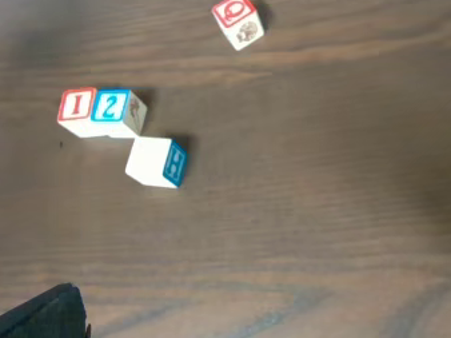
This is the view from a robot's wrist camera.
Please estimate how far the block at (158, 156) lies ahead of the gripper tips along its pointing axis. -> 8.6 inches
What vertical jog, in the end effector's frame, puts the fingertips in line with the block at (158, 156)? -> Down by 2.4 inches
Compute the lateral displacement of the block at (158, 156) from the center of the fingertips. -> Left by 3.9 inches
